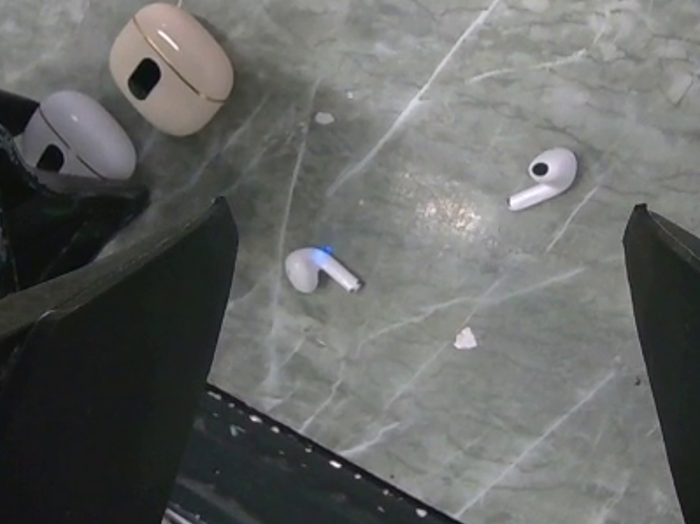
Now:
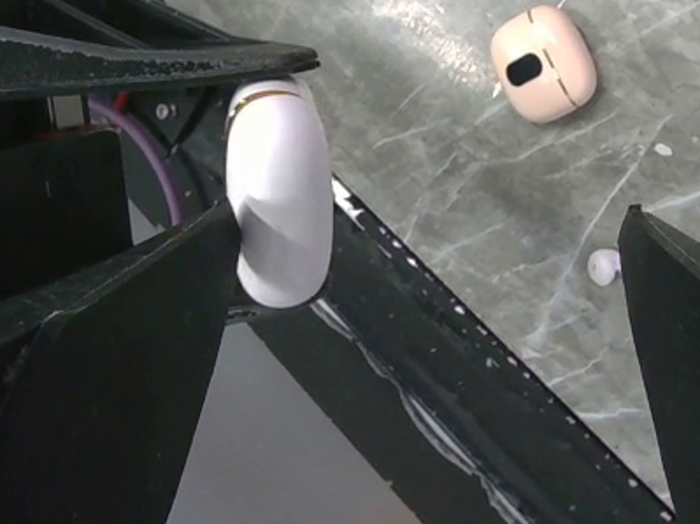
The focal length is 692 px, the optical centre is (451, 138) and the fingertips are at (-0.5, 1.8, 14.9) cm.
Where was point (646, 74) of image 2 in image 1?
[282, 43]
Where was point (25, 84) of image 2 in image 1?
out of view
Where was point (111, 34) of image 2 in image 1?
out of view
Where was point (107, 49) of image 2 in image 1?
out of view
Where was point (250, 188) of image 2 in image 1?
out of view
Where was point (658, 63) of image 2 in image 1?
[290, 28]
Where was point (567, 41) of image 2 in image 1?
[188, 36]
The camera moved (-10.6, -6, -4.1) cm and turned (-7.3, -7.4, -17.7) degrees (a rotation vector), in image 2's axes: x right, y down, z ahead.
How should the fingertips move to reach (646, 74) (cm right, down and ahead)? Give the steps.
Match in image 1: (282, 43)
Lens distortion: small
Corrected for the turn = (282, 43) rotated by (7.3, 7.4, 17.7) degrees = (420, -79)
Parallax in x = 420 − 646 = -226 px
Pixels from centre = 420 − 451 = -31 px
Depth = (focal length × move right − pixels from centre × move ahead) / parallax = (692 × (-10.6) − (-31) × (-4.1)) / (-226) = (-7335.2 − 127.1) / (-226) = -7462.3 / (-226) = 33.0 cm
Right of the camera = (x − centre x) × depth / focal length = (646 − 451) × 33.0 / 692 = 9.3 cm
Down from the camera = (y − centre y) × depth / focal length = (74 − 138) × 33.0 / 692 = -3.1 cm
Offset = (right, down, depth) − fingertips = (9.3, -3.1, 33.0) − (-0.5, 1.8, 14.9) = (9.8, -4.9, 18.1) cm
Between the fingers? no
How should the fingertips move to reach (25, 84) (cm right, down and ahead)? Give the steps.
Match in image 1: out of view, so can't triangulate
Estimated depth ≈ 14.8 cm
Right of the camera = (x − centre x) × depth / focal length = (25 − 451) × 14.8 / 692 = -9.1 cm
Down from the camera = (y − centre y) × depth / focal length = (84 − 138) × 14.8 / 692 = -1.2 cm
Offset = (right, down, depth) − fingertips = (-9.1, -1.2, 14.8) − (-0.5, 1.8, 14.9) = (-8.6, -3.0, -0.1) cm
Between the fingers? no
